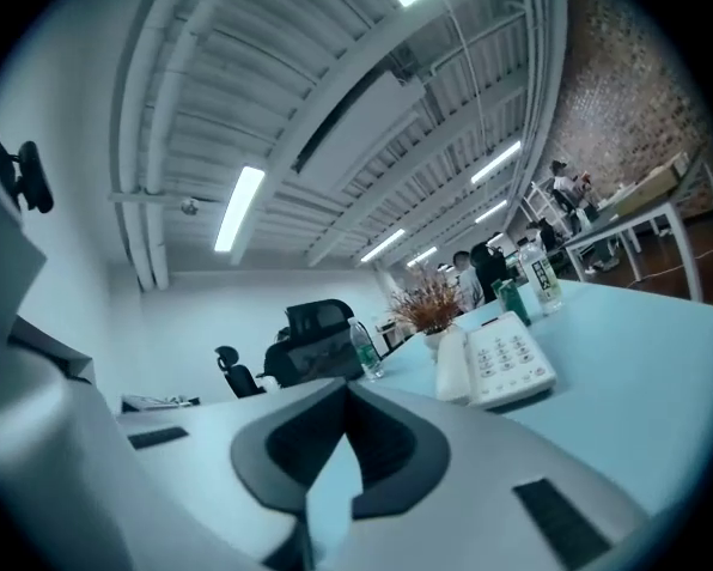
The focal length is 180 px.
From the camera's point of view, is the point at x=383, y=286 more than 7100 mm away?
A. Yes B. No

B

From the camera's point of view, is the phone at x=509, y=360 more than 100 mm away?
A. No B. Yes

B

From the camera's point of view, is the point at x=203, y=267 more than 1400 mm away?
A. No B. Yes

B

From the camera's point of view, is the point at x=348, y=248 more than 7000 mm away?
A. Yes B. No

B

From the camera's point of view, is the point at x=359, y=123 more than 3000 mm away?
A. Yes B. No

B

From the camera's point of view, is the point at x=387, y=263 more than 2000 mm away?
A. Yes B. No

A

